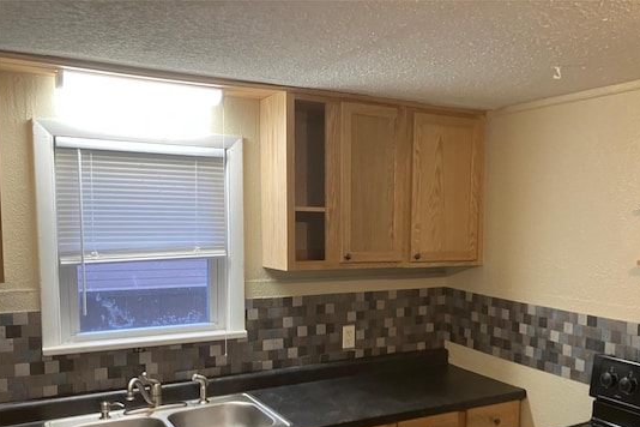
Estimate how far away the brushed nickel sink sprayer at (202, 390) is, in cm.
243.4
